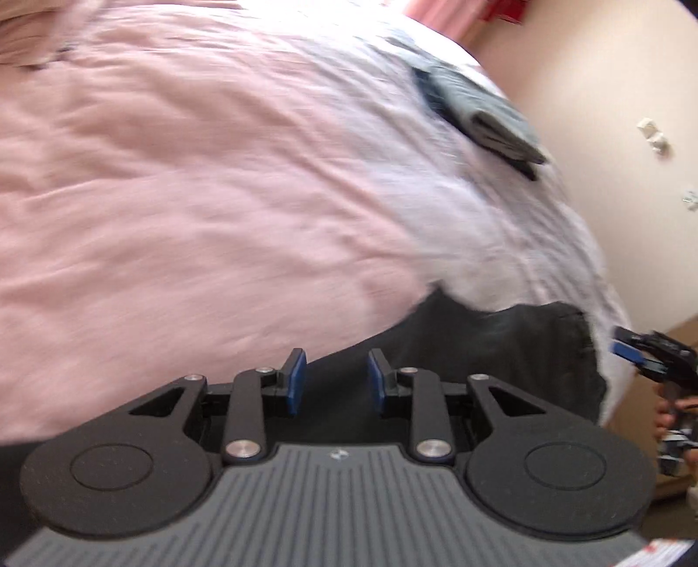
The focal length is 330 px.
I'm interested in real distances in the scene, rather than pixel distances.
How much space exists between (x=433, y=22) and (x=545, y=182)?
1508 mm

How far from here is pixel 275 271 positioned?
0.255 meters

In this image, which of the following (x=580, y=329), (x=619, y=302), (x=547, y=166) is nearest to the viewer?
(x=580, y=329)

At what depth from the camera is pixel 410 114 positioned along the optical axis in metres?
0.501

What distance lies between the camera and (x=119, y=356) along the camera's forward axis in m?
0.172

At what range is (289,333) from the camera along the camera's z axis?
0.749 feet

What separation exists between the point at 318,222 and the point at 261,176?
0.078m

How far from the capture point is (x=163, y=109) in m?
0.294

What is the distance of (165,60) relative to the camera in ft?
1.076

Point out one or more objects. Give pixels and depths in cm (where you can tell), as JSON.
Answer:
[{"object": "cream wall", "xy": [610, 87]}, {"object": "pale pink cover", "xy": [175, 197], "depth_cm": 26.0}]

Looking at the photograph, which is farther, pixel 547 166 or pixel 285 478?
pixel 547 166

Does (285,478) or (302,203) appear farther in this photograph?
(302,203)

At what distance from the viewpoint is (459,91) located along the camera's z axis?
0.566 meters

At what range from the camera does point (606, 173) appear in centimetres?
120.5

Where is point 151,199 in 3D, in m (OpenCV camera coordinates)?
(-0.170, -0.073, 0.250)

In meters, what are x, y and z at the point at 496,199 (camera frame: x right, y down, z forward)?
(0.258, -0.133, 0.483)

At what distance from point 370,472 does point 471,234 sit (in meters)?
0.393

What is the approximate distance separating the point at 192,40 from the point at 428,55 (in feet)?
2.239
